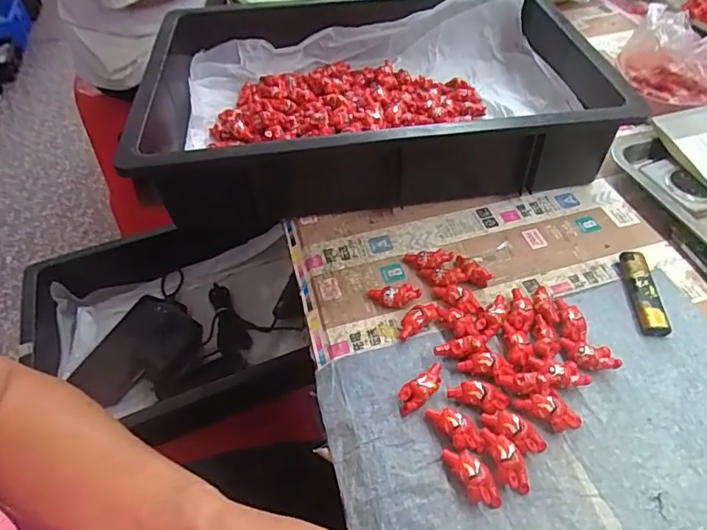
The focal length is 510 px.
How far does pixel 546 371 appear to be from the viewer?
0.348 metres

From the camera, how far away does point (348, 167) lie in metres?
0.446

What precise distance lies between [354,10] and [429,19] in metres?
0.095

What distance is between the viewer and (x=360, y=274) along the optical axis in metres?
0.438

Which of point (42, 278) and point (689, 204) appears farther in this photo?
point (42, 278)

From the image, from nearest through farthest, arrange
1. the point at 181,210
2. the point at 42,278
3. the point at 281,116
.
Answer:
the point at 181,210
the point at 281,116
the point at 42,278

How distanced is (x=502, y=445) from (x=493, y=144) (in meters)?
0.259

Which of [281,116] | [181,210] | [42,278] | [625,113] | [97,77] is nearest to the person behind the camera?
[625,113]

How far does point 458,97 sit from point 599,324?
0.322 metres

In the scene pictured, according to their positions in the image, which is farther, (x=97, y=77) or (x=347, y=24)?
(x=97, y=77)

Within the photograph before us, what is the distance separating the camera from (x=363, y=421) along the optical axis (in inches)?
13.62

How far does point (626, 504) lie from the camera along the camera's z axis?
29.6 centimetres

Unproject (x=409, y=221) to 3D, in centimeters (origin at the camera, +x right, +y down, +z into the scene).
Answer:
(5.4, -4.1, 47.6)

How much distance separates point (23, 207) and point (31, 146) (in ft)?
1.362

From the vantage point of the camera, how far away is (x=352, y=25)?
0.631 meters

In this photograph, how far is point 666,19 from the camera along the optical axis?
0.486 metres

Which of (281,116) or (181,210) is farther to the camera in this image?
(281,116)

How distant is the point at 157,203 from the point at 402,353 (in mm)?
1245

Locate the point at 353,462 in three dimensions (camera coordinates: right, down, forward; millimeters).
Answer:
(1, 128, 333)

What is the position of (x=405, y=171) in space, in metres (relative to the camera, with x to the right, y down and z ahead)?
(0.049, -0.087, 0.468)

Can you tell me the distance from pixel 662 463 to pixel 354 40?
1.838ft

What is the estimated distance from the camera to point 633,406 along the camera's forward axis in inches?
13.30

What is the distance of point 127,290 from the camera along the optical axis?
0.793 meters
